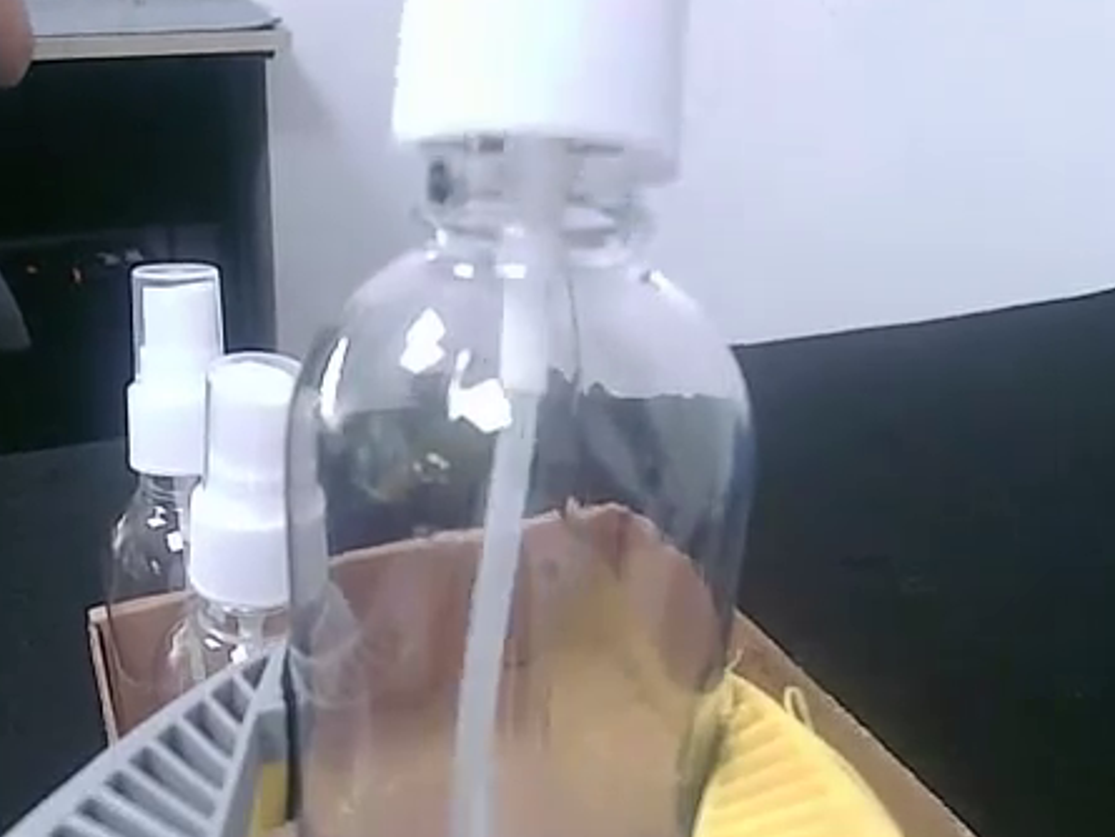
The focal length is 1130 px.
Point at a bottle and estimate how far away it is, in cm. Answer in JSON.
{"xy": [522, 439], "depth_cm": 9.1}
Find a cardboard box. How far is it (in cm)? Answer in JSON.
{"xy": [650, 585], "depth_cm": 9.5}
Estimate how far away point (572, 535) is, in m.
0.092
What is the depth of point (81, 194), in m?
1.555
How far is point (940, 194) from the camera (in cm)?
85.3
